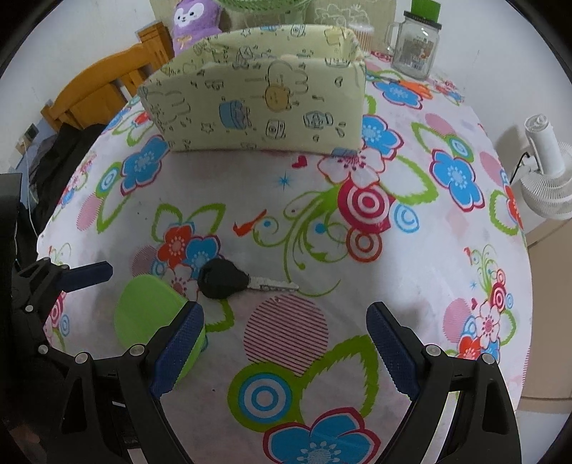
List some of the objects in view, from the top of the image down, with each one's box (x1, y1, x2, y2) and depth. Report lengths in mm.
1. cream fabric storage box: [139, 25, 365, 155]; 127 mm
2. black key: [197, 258, 250, 299]; 156 mm
3. green round lid: [114, 274, 206, 382]; 149 mm

